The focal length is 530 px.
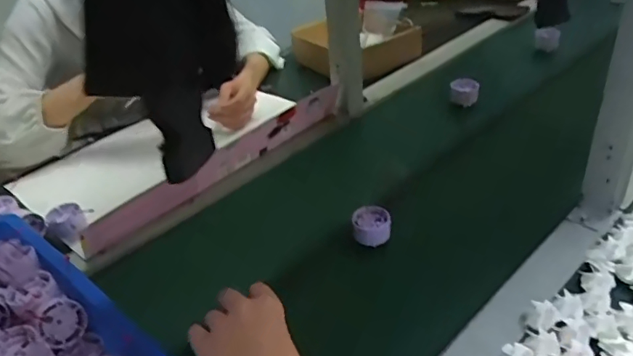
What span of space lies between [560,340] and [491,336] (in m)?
0.063

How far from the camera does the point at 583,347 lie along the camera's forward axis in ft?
1.622

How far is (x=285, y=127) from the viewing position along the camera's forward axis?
869 mm

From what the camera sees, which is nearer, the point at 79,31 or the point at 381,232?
the point at 381,232

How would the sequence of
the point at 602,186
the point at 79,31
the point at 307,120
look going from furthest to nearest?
the point at 79,31 → the point at 307,120 → the point at 602,186

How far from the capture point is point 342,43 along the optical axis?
89.2 cm

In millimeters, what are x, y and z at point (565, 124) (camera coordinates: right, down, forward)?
(504, -108, 1077)

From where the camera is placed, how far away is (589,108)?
3.455ft

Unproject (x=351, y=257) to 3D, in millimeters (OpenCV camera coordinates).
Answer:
(43, 98, 657)

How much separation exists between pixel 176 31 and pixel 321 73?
12.15 inches

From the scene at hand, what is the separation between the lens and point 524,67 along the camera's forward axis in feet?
3.712

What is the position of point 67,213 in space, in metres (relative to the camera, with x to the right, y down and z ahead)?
(-0.342, 0.048, 0.731)

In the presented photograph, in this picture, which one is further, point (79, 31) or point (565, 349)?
point (79, 31)

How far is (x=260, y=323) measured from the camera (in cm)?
41.0

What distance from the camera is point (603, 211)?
0.661 meters

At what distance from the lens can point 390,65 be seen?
45.36 inches

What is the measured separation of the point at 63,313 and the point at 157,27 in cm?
64.9

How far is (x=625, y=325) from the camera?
51.4 centimetres

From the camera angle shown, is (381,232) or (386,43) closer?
(381,232)

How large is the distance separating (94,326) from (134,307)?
13.0 cm

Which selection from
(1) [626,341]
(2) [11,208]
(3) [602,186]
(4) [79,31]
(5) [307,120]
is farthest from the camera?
(4) [79,31]

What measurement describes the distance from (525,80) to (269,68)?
542mm

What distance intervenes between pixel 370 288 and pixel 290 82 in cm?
62.9
